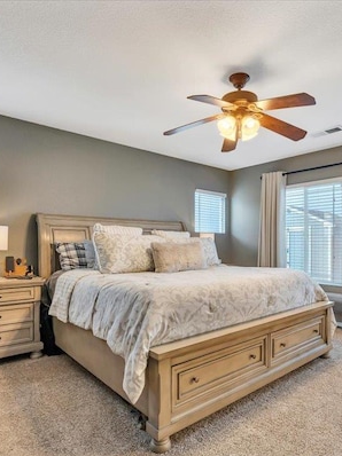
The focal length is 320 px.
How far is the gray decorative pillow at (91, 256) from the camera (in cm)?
370.6
